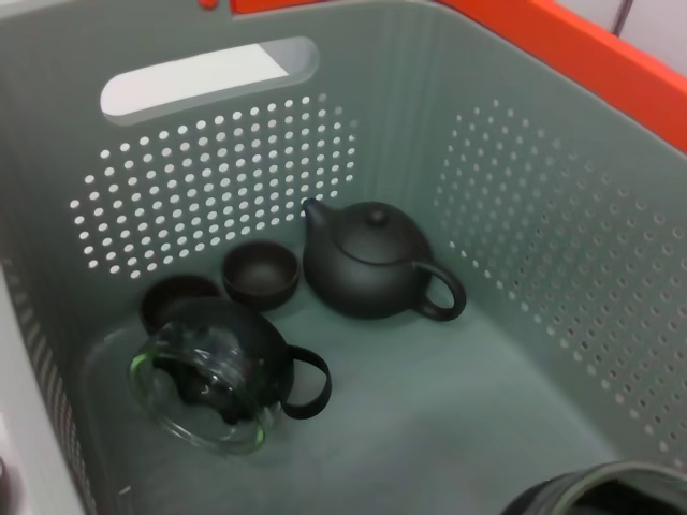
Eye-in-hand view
How far away does the spot at pixel (x=171, y=204) sit from the point where this was shot in cm? Return JSON. Answer: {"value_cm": 35.1}
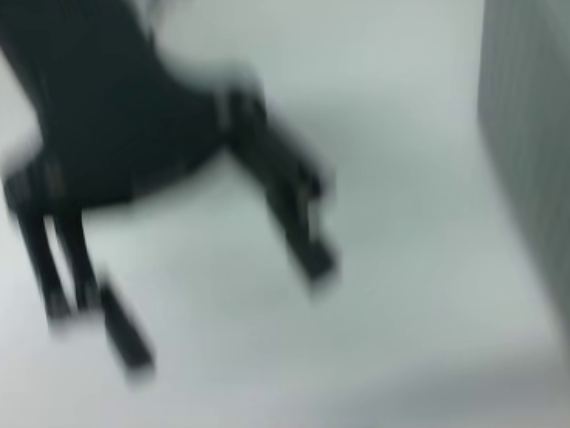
How far away does the spot at pixel (x=217, y=408) sit from the point where this was shot in cm? Return JSON. Answer: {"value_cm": 39.9}
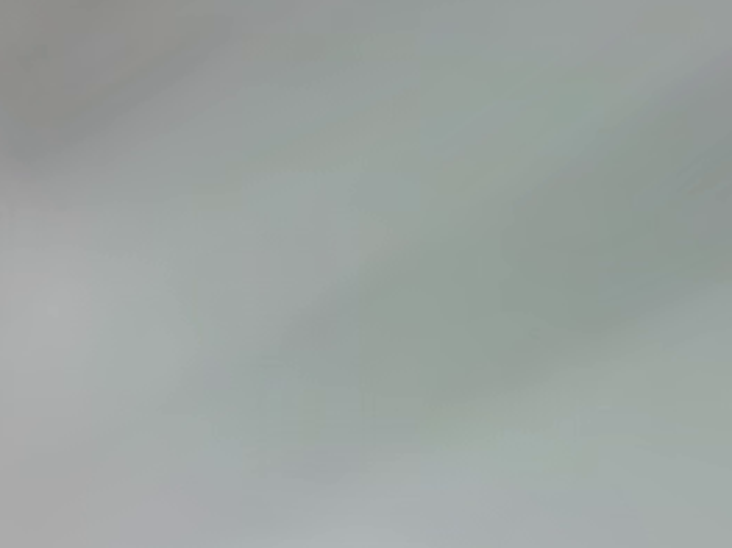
How far away does the spot at pixel (x=641, y=471) sit from the point where this was shot in cm? Return JSON. Answer: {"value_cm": 35.7}
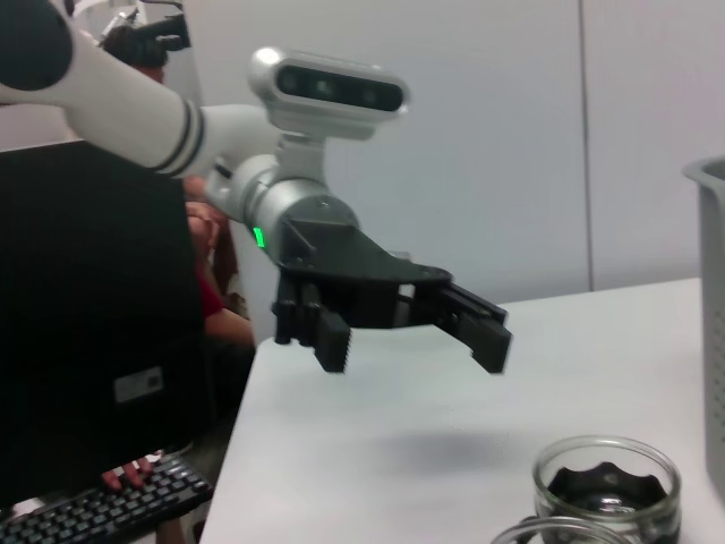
How far away does the spot at pixel (x=667, y=507) sit from the point where this was shot in cm? Return JSON. Answer: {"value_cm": 34.4}
